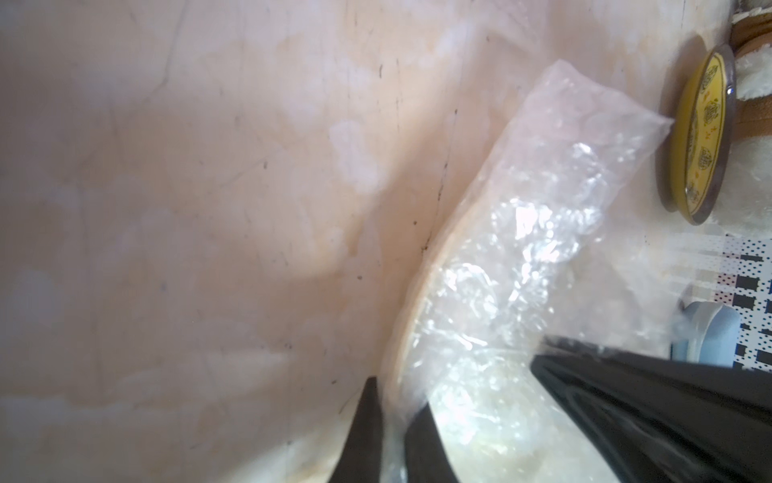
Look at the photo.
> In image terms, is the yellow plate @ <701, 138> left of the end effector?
No.
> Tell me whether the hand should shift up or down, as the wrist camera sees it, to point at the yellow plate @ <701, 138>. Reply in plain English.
To point straight at the yellow plate @ <701, 138>, the robot's hand shifts in its camera picture up.
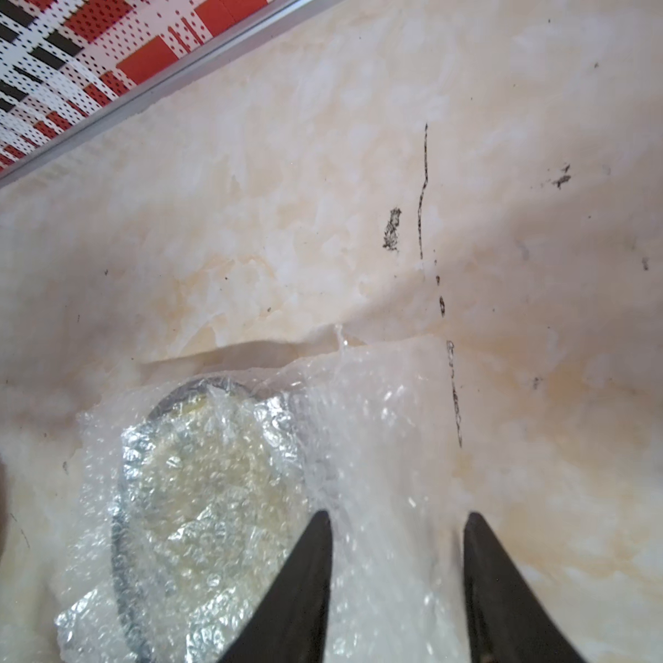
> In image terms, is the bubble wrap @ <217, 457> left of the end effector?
Yes.
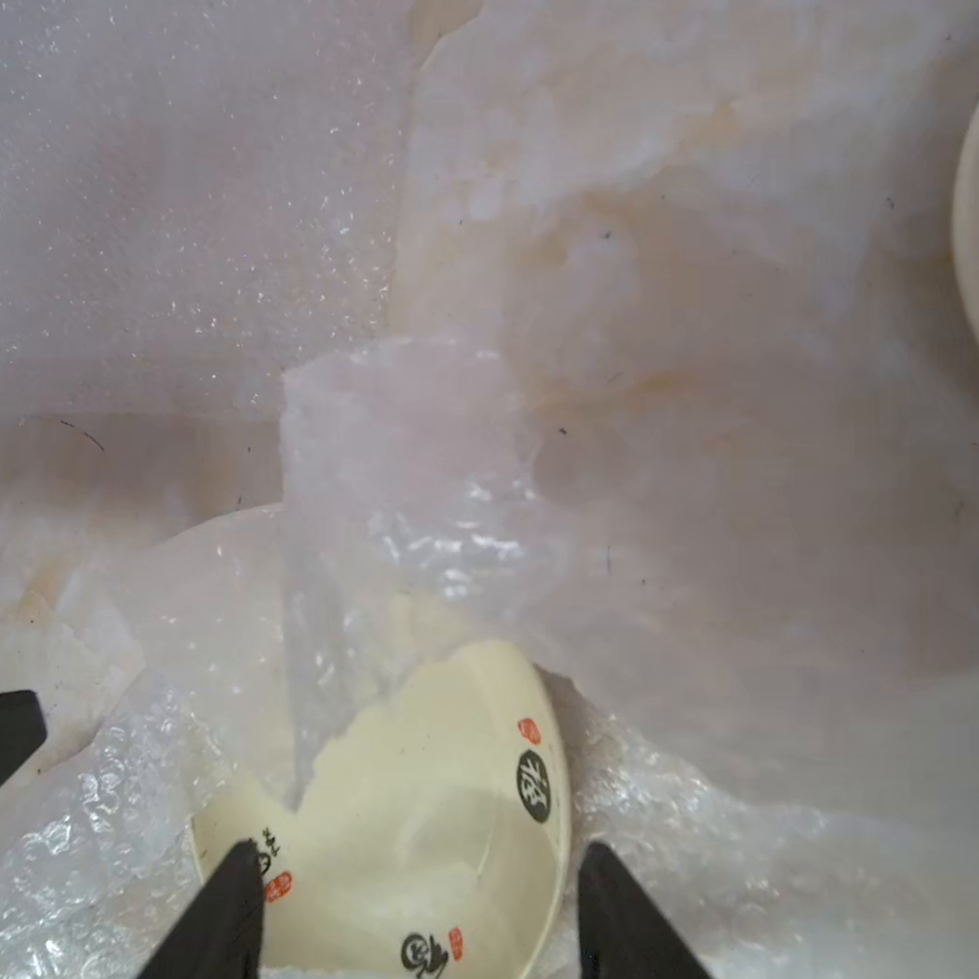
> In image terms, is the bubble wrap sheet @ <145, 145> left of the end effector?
Yes.
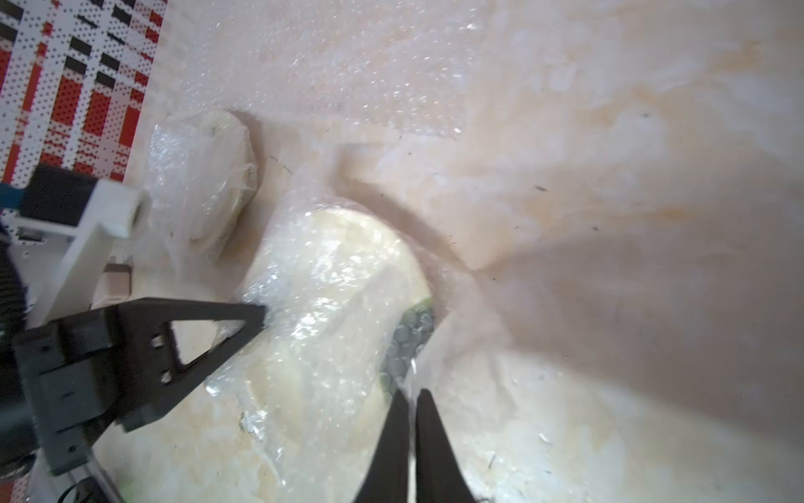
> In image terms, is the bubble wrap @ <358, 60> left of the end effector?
Yes.
